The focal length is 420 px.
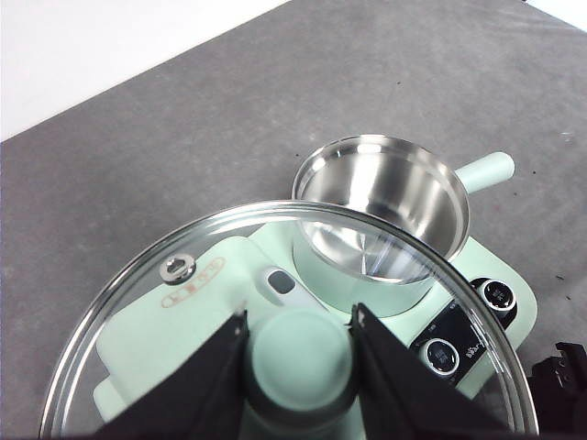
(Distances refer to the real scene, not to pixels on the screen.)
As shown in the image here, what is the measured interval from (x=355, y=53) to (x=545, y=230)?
1.343 ft

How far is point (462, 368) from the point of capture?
1.214ft

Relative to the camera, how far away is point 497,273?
42.3 centimetres

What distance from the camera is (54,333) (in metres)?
0.436

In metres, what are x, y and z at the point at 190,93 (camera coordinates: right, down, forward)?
(-0.170, -0.197, 0.647)

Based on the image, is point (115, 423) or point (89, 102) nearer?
point (115, 423)

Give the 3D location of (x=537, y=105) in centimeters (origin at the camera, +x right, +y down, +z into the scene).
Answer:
(36.6, -17.7, 64.7)

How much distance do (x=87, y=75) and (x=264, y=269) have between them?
56.8cm

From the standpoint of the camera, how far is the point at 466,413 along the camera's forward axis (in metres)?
0.070

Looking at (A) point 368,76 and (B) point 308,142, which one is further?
(A) point 368,76

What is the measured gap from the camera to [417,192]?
0.407m

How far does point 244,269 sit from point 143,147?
47.3 cm

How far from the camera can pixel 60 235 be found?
501mm

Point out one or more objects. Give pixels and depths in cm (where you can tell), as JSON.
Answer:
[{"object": "flat hinged cover", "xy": [166, 340], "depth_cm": 14.7}, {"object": "small steamer", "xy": [381, 211]}, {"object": "glass lid", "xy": [184, 303]}]

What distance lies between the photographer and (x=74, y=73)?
0.588 metres

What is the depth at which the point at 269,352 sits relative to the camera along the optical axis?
0.104 meters

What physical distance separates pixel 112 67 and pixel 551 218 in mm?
648

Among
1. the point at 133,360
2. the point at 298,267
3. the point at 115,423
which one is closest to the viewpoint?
the point at 115,423
